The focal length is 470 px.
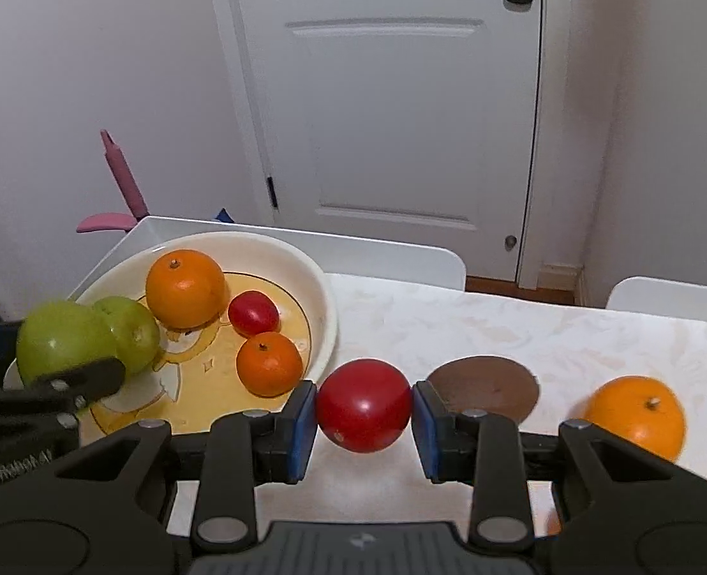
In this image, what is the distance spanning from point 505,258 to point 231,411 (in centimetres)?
123.1

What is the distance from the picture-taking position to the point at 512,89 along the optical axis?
3.369 ft

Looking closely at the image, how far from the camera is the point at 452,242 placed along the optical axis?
4.583 feet

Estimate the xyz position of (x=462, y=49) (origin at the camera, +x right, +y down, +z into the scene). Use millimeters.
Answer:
(256, -558, 999)

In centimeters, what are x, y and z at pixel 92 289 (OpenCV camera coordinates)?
(-19.9, 0.2, 32.5)

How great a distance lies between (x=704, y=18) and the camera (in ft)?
1.352

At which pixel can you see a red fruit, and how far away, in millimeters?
[364, 404], 129 millimeters

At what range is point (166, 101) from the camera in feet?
3.297

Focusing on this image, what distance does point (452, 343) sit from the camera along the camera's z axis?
0.304 meters

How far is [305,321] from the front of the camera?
323 millimetres

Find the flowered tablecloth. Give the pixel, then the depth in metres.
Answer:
(577, 334), 0.296 metres

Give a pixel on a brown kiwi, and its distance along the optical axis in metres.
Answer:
(489, 385), 0.240 metres

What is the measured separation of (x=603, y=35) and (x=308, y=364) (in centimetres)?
102.5

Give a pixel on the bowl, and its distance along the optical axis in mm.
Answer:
(319, 283), 313 mm

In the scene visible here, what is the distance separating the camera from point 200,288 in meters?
0.310

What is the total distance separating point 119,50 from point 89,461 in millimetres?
1015

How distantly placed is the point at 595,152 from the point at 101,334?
1178mm

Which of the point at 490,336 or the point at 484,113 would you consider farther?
the point at 484,113

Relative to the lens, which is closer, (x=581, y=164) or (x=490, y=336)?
(x=490, y=336)

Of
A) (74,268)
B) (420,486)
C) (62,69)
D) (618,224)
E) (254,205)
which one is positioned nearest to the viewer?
(420,486)

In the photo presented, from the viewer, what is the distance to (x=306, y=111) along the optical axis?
1.241m
